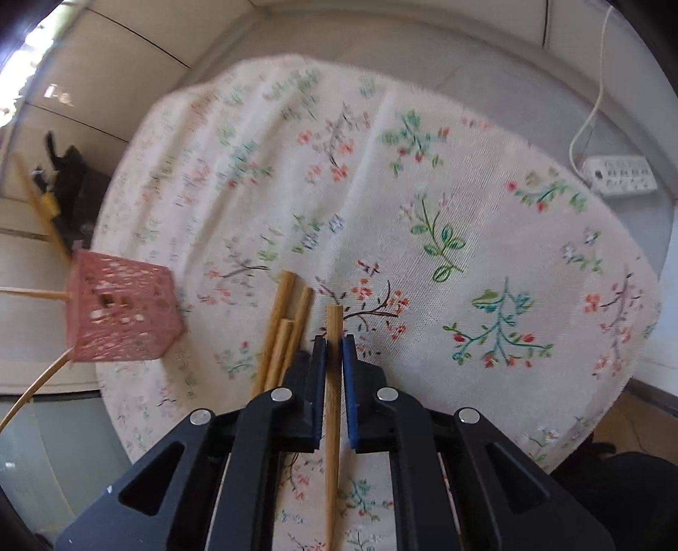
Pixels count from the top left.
1. Quick one: how much further out is the spot at x=137, y=192 than the spot at x=369, y=358?
Roughly 128 mm.
2. Range to the spot at x=221, y=273?
178 mm or so.
3. What's the distance from my viewpoint to the spot at x=393, y=375?
That's 124 mm.
